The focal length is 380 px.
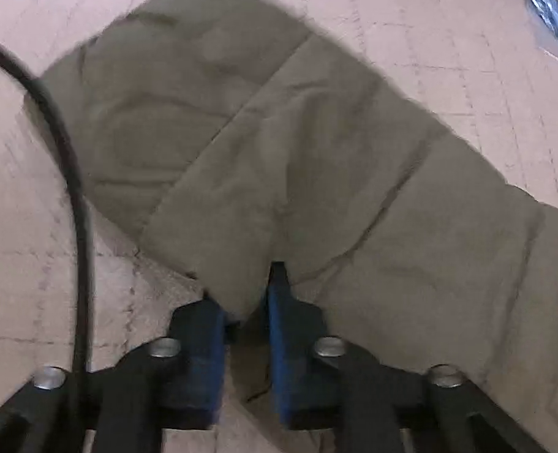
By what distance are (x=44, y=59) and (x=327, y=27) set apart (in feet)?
0.521

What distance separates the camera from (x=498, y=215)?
15.7 cm

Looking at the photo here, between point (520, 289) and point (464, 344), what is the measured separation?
41 millimetres

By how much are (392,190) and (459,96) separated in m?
0.101

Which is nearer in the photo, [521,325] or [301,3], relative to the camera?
[521,325]

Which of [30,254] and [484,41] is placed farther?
[484,41]

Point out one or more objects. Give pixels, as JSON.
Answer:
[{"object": "black cable", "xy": [65, 158]}]

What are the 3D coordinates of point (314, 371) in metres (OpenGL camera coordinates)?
(0.008, -0.033, -0.081)

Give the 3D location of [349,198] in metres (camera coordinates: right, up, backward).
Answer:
(0.028, 0.011, -0.146)

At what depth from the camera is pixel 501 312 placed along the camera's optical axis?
0.468ft

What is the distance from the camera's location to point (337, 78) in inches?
6.37

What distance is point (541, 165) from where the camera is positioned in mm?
201

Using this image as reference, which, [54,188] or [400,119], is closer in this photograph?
[54,188]

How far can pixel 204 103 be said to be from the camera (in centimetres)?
14.4

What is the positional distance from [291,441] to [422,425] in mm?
68

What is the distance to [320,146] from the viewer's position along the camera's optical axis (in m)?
0.148

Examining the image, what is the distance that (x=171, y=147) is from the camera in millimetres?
135

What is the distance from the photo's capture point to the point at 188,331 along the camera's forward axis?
93 millimetres
